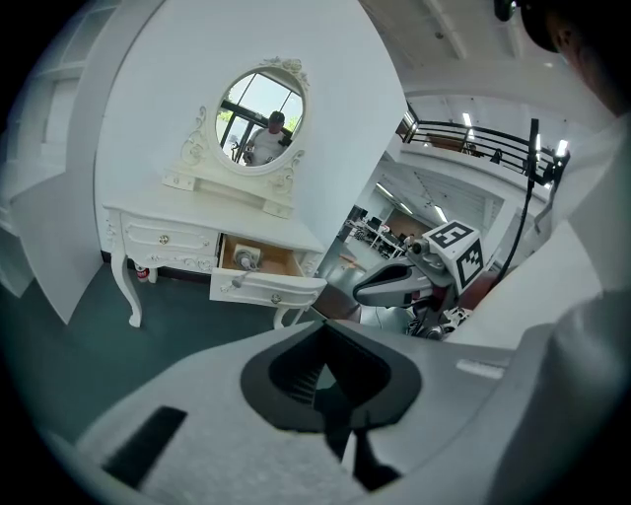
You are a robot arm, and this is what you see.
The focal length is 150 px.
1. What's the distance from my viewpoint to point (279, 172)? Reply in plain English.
I'd estimate 81.4 cm.
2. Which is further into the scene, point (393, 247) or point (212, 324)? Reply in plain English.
The more distant is point (393, 247).
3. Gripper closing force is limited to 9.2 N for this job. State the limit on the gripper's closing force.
9.2 N
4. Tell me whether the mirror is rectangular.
No, it isn't.
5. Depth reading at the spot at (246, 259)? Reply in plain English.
The depth is 48.0 cm.
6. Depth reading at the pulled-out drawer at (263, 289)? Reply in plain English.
Roughly 44.9 cm from the viewpoint.
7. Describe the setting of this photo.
An indoor workspace with a dark green floor
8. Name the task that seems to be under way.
Putting away or retrieving a drawer item
